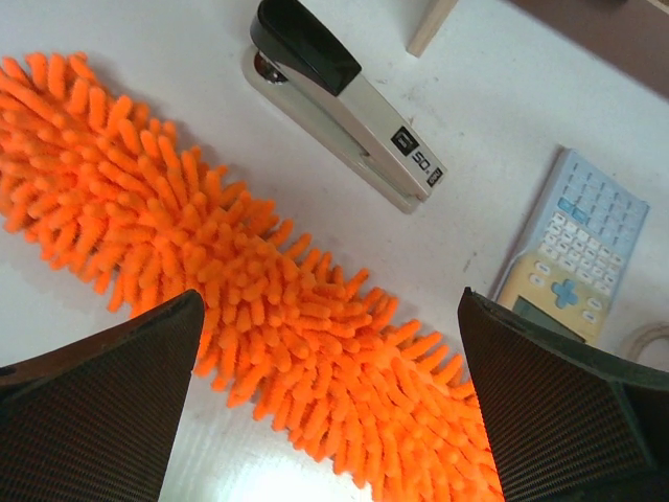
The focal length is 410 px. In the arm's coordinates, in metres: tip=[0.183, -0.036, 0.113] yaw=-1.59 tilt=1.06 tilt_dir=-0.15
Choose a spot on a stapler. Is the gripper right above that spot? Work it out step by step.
Stapler: pixel (298, 63)
Spot straight below the gripper: (300, 306)
Gap right in the image ≈ -0.005 m
Gap up in the image ≈ 0.132 m
Image right, in the arm's axes = (cos(yaw), sin(yaw)) = (cos(-1.59), sin(-1.59)) = (-0.019, -1.000)
Image up, in the arm's axes = (-sin(yaw), cos(yaw)) = (1.000, -0.019)
Move = gap right * image right + gap up * image up = -0.005 * (-0.019, -1.000) + 0.132 * (1.000, -0.019) = (0.132, 0.002) m
Target = tip + move = (0.183, -0.036) + (0.132, 0.002) = (0.315, -0.034) m
Length of the move = sqrt(0.132^2 + 0.002^2) = 0.132 m
Lined up (within 0.02 m)? 0.132 >= 0.02, so no
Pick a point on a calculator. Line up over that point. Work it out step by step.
Calculator: pixel (566, 271)
Spot straight below the gripper: (300, 306)
Gap right in the image ≈ 0.189 m
Gap up in the image ≈ 0.027 m
Image right, in the arm's axes = (cos(yaw), sin(yaw)) = (cos(-1.59), sin(-1.59)) = (-0.019, -1.000)
Image up, in the arm's axes = (-sin(yaw), cos(yaw)) = (1.000, -0.019)
Move = gap right * image right + gap up * image up = 0.189 * (-0.019, -1.000) + 0.027 * (1.000, -0.019) = (0.023, -0.190) m
Target = tip + move = (0.183, -0.036) + (0.023, -0.190) = (0.206, -0.226) m
Length of the move = sqrt(0.023^2 + (-0.190)^2) = 0.191 m
Lined up already (within 0.02 m)? 0.191 >= 0.02, so no
